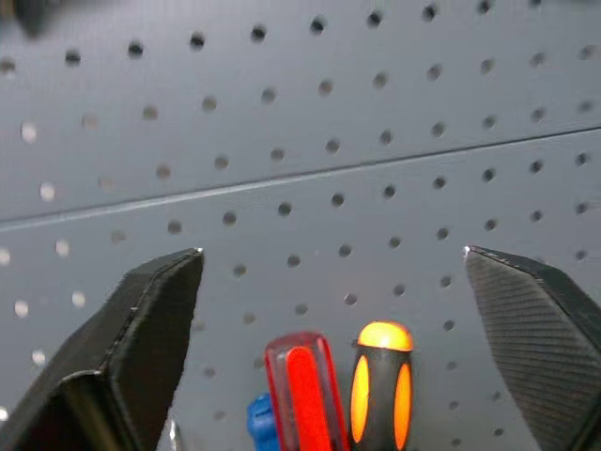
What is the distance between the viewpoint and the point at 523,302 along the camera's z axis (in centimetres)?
7.7

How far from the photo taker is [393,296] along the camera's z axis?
0.642 feet

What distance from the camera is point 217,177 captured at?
0.578 ft

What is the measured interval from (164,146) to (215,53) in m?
0.048

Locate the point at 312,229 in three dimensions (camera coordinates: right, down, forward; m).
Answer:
(0.006, 0.001, 0.185)

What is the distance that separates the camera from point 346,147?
18.1 cm

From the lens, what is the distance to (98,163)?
16.9 centimetres

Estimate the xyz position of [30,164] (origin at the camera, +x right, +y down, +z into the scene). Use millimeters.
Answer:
(-122, -29, 166)

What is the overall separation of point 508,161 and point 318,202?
10.3 centimetres

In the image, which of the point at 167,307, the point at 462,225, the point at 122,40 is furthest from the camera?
the point at 462,225

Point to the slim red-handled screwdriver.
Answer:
[302,390]

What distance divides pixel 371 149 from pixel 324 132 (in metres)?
0.025

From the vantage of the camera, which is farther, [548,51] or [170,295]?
[548,51]

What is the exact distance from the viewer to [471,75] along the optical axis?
0.181 metres

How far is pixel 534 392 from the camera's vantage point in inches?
2.91

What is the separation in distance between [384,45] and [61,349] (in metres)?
0.174

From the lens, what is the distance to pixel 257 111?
0.173m

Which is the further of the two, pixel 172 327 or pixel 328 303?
pixel 328 303
